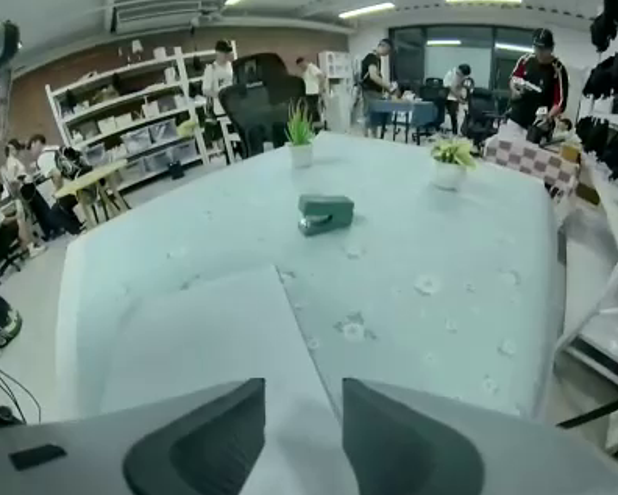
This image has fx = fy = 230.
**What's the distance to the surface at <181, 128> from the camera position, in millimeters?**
3479 mm

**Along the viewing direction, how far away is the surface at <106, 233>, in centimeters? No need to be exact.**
35 cm

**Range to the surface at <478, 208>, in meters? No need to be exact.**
0.30 m

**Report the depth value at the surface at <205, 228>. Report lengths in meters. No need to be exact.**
0.31 m

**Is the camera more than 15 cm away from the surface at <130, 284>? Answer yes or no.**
yes

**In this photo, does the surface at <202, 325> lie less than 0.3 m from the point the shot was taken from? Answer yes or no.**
yes

